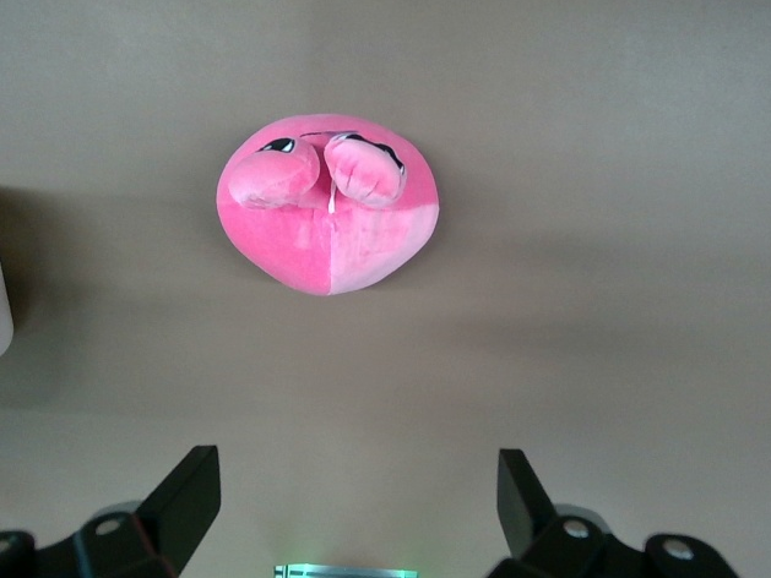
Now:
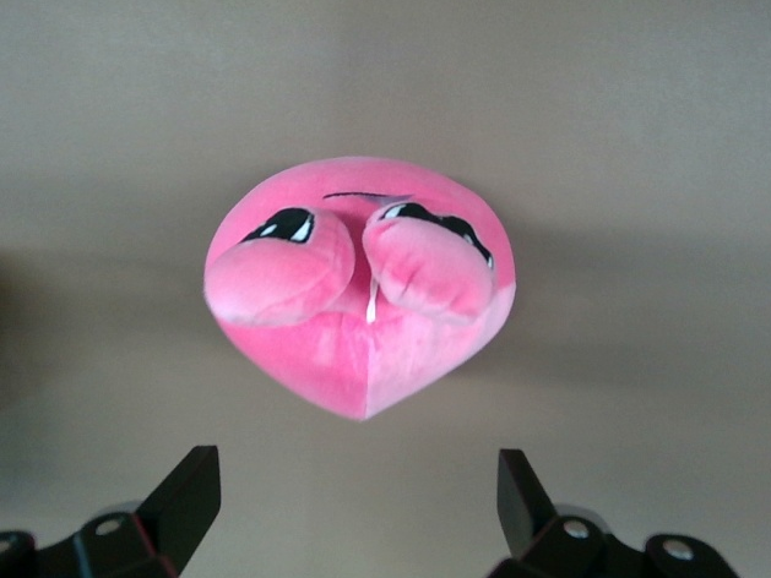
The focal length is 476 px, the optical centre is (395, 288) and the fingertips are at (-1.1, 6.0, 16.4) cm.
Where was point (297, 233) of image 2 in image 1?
[285, 147]
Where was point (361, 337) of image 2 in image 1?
[325, 223]
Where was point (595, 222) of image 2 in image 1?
[501, 166]
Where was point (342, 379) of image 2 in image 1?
[314, 257]
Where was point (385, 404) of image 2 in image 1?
[344, 279]
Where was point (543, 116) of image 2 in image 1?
[461, 88]
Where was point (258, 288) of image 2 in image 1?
[263, 175]
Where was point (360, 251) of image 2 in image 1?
[323, 162]
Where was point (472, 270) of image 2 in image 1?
[386, 167]
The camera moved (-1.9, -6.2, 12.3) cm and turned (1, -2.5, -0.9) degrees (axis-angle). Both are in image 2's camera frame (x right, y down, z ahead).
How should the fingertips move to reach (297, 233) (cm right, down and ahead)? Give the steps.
Match in image 1: (285, 147)
Lens distortion: small
Without the rotation = (285, 147) rotated by (-1, 2.5, 0.9) degrees = (309, 156)
Parallax in y = 156 − 233 = -77 px
Pixels from centre = 156 − 288 = -132 px
Depth = (focal length × move down − pixels from centre × move ahead) ÷ parallax = (476 × (-6.2) − (-132) × 12.3) ÷ (-77) = (-2951.2 − (-1623.6)) ÷ (-77) = -1327.6 ÷ (-77) = 17.2 cm
Right of the camera = (x − centre x) × depth ÷ focal length = (297 − 395) × 17.2 ÷ 476 = -3.5 cm
Down from the camera = (y − centre y) × depth ÷ focal length = (233 − 288) × 17.2 ÷ 476 = -2.0 cm
Offset = (right, down, depth) − fingertips = (-3.5, -2.0, 17.2) − (-1.1, 6.0, 16.4) = (-2.4, -8.0, 0.8) cm
Would the fingertips close on that exact spot? no
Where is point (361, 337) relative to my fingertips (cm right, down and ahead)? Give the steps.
Match in image 1: (325, 223)
Lens distortion: small
Without the rotation = (325, 223) rotated by (-1, 2.5, 0.9) degrees = (347, 231)
Parallax in y = 231 − 337 = -106 px
Pixels from centre = 231 − 288 = -57 px
Depth = (focal length × move down − pixels from centre × move ahead) ÷ parallax = (476 × (-6.2) − (-57) × 12.3) ÷ (-106) = (-2951.2 − (-701.1)) ÷ (-106) = -2250.1 ÷ (-106) = 21.2 cm
Right of the camera = (x − centre x) × depth ÷ focal length = (361 − 395) × 21.2 ÷ 476 = -1.5 cm
Down from the camera = (y − centre y) × depth ÷ focal length = (337 − 288) × 21.2 ÷ 476 = 2.2 cm
Offset = (right, down, depth) − fingertips = (-1.5, 2.2, 21.2) − (-1.1, 6.0, 16.4) = (-0.4, -3.8, 4.8) cm
Would the fingertips close on that exact spot? no
